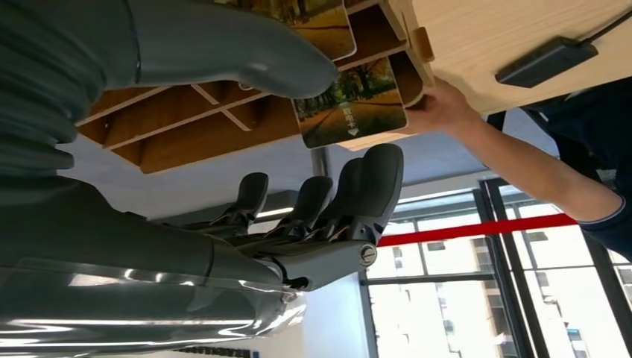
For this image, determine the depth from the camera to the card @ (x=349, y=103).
0.148 meters.
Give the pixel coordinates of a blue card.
Not visible.
